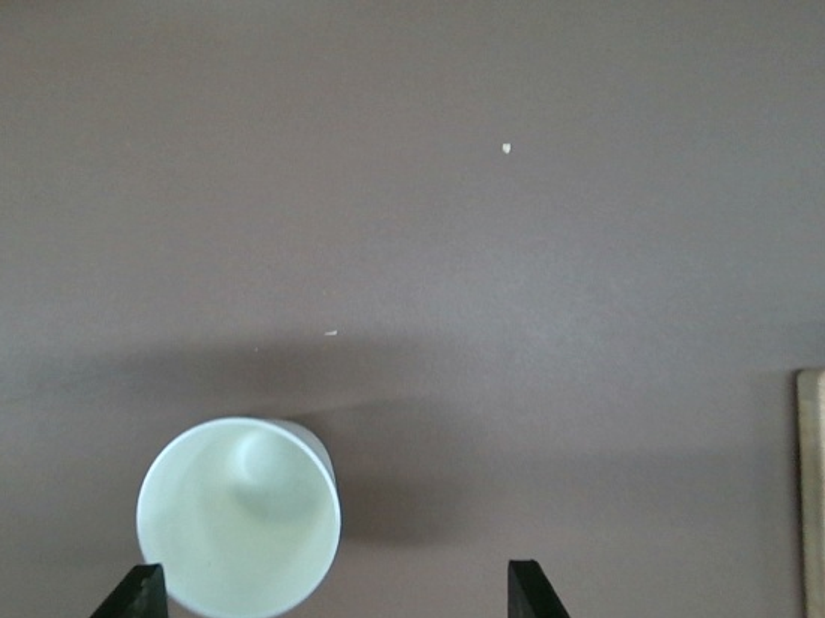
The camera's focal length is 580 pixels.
- Advance the TCP 20 cm along its approach direction: would it remain short of the cup? True or false?
= False.
- lateral delta fingertips to the cup
(Unit: cm) Count right as positive.
= -5.5
